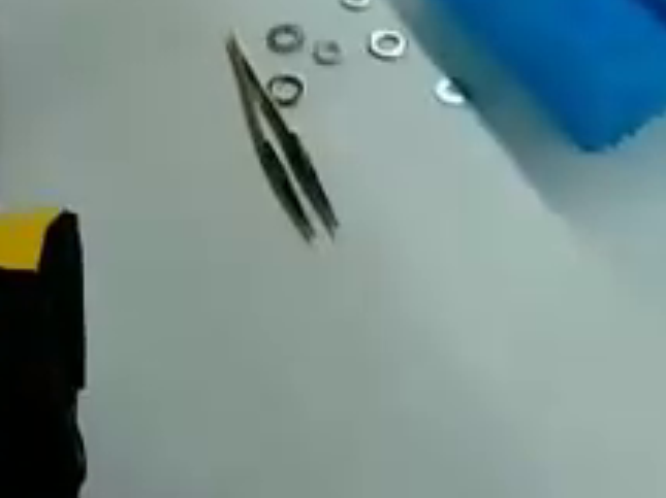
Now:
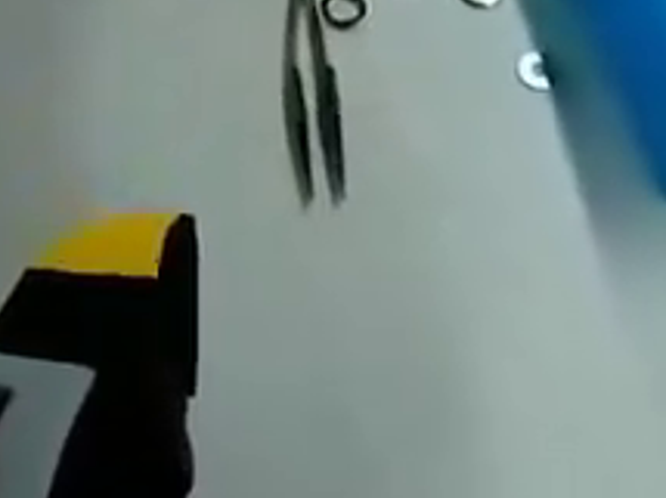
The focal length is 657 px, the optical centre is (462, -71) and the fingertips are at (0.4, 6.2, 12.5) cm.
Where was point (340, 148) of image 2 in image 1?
[322, 193]
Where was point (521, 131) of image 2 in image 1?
[454, 140]
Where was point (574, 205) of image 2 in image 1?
[517, 185]
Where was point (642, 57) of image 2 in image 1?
[529, 52]
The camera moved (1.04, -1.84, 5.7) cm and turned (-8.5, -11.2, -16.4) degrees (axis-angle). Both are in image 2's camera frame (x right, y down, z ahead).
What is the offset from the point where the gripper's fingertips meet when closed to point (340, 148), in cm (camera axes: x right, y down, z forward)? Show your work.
Same point in image 1: (322, 193)
Lens distortion: noticeable, but triangulation still works here
With the camera's turn undone = (322, 193) rotated by (8.5, 11.2, 16.4) degrees = (404, 52)
Disparity in y = 52 - 148 = -96 px
Pixels from centre = 52 - (-71) = 123 px
Depth = (focal length * move down - pixels from centre * move ahead) / disparity = (657 * (-1.84) - 123 * 5.7) / (-96) = (-1208.88 - 701.1) / (-96) = -1909.98 / (-96) = 19.9 cm
Right of the camera: about -3.9 cm
Down from the camera: about 7.0 cm
From the fingertips = (right, down, depth) - fingertips = (-3.9, 7.0, 19.9) - (0.4, 6.2, 12.5) = (-4.3, 0.8, 7.4) cm
Is that point where the fingertips would close? no
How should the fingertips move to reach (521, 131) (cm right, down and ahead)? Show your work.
Same point in image 1: (454, 140)
Lens distortion: small
With the camera's turn undone = (454, 140) rotated by (8.5, 11.2, 16.4) degrees = (536, 47)
Disparity in y = 47 - 131 = -84 px
Pixels from centre = 47 - (-71) = 118 px
Depth = (focal length * move down - pixels from centre * move ahead) / disparity = (657 * (-1.84) - 118 * 5.7) / (-84) = (-1208.88 - 672.6) / (-84) = -1881.48 / (-84) = 22.4 cm
Right of the camera: about 2.1 cm
Down from the camera: about 7.1 cm
From the fingertips = (right, down, depth) - fingertips = (2.1, 7.1, 22.4) - (0.4, 6.2, 12.5) = (1.7, 0.9, 9.9) cm
Is that point where the fingertips would close? no
